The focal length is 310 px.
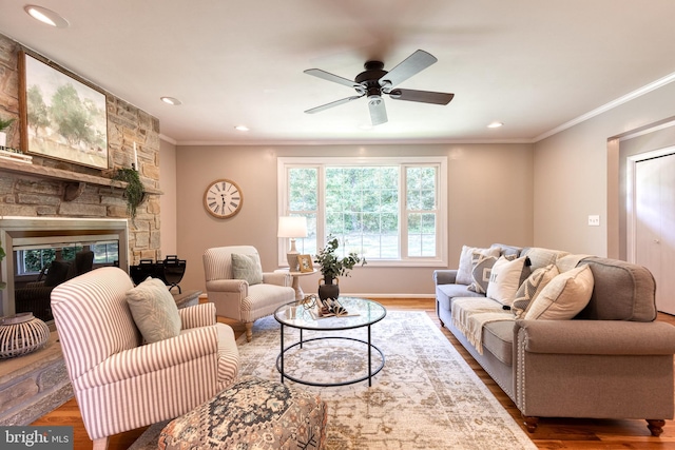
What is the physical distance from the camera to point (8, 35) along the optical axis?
203 cm

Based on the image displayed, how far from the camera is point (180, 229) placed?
4.68 meters

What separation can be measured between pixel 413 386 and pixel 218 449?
4.85ft

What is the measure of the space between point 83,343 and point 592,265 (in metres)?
2.83

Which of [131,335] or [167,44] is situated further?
[167,44]

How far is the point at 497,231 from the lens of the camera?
4660 mm

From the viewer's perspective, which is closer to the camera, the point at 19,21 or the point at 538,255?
the point at 19,21

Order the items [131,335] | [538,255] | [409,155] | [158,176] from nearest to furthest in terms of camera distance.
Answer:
[131,335], [538,255], [158,176], [409,155]

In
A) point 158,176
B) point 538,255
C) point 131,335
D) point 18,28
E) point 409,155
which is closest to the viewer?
point 131,335

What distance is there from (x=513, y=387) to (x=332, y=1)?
242 cm

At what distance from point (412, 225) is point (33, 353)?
13.9 feet

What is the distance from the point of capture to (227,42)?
209 cm

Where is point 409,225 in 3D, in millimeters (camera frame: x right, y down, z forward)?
(1114, 0, 4754)

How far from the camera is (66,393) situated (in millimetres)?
2051

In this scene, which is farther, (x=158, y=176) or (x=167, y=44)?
(x=158, y=176)

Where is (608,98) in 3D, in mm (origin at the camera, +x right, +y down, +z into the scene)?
(2714, -1270, 3094)

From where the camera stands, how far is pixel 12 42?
2.08 metres

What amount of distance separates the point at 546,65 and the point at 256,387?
9.86 ft

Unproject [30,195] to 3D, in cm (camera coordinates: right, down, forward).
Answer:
(-222, -21, 223)

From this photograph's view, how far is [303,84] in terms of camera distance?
2.73 metres

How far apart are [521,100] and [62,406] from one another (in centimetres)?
453

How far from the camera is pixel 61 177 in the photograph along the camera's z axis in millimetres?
2227

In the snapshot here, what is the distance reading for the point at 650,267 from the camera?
3.82 meters
